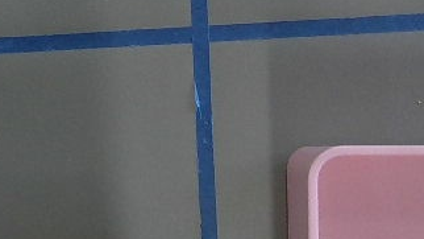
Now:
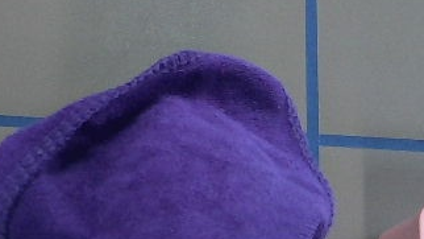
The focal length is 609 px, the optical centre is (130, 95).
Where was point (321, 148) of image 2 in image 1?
[214, 44]
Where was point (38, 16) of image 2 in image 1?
out of view
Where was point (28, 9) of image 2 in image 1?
out of view
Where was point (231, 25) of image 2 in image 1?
out of view
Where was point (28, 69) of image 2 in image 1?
out of view
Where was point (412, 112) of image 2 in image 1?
out of view
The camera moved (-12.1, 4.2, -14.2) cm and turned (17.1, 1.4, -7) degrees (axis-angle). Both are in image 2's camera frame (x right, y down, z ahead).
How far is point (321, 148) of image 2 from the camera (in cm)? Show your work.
Match in image 1: (214, 44)
Lens distortion: small
Without the rotation = (214, 44) rotated by (-17.1, -1.4, 7) degrees = (195, 237)
Shift in x = 195 − 321 = -126 px
Pixels from centre = 195 − 130 = 65 px
Depth = (focal length × move right − pixels from centre × move ahead) ÷ shift = (609 × (-12.1) − 65 × (-14.2)) ÷ (-126) = (-7368.9 − (-923)) ÷ (-126) = -6445.9 ÷ (-126) = 51.2 cm
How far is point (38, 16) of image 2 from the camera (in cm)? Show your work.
Match in image 1: out of view, so can't triangulate
Depth by eye ≈ 54.6 cm
